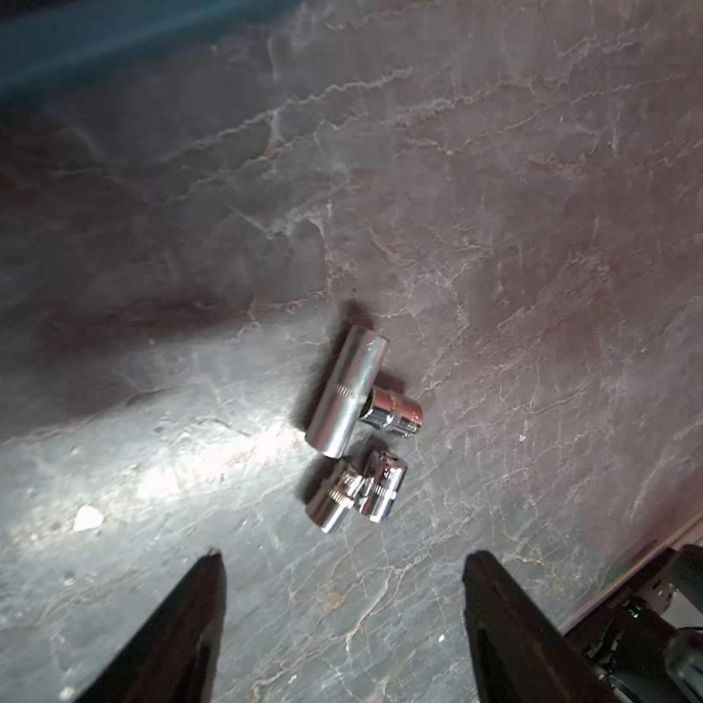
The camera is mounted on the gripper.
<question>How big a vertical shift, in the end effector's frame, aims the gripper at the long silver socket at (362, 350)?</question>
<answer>up by 2.0 centimeters</answer>
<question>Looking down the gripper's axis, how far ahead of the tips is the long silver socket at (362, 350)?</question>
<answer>7.2 centimeters</answer>
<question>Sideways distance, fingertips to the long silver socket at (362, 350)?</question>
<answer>right by 0.7 centimeters</answer>
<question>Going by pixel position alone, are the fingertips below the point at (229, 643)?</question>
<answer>no</answer>
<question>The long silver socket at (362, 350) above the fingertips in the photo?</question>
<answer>yes</answer>
